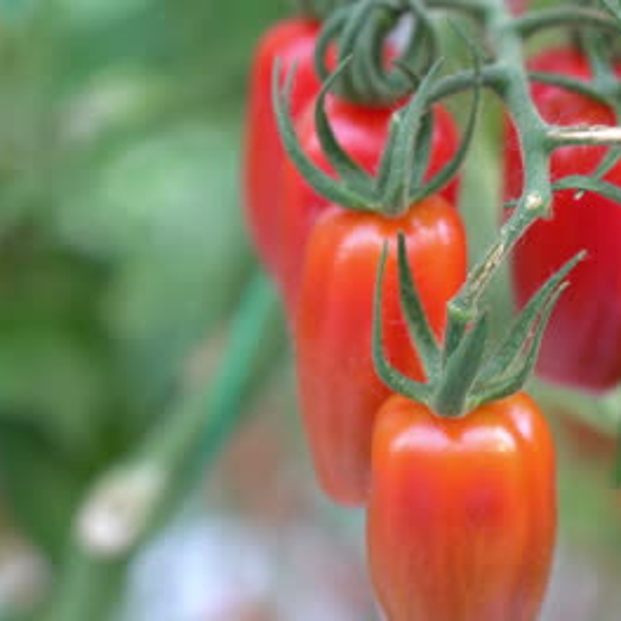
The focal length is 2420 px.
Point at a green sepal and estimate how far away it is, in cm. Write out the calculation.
Pixel: (379, 351)
Opposite edges: (384, 243), (403, 394)
Size in pixels = sqrt((403 - 384)**2 + (394 - 243)**2) = 152 px
Actual size ~ 1.8 cm
Distance from the camera = focal length * actual size / size in pixels = 2420 * 1.8 / 152 = 28.7 cm
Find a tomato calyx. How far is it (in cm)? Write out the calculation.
Pixel: (464, 346)
Opposite edges: (372, 358), (542, 335)
Size in pixels = sqrt((542 - 372)**2 + (358 - 335)**2) = 172 px
Actual size ~ 2.0 cm
Distance from the camera = focal length * actual size / size in pixels = 2420 * 2.0 / 172 = 28.1 cm
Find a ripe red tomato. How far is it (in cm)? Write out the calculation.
Pixel: (610, 241)
Opposite edges: (563, 50), (612, 386)
Size in pixels = sqrt((612 - 563)**2 + (386 - 50)**2) = 340 px
Actual size ~ 4.7 cm
Distance from the camera = focal length * actual size / size in pixels = 2420 * 4.7 / 340 = 33.5 cm
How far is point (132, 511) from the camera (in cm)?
43.5
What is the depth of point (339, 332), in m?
0.309
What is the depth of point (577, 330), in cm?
34.0
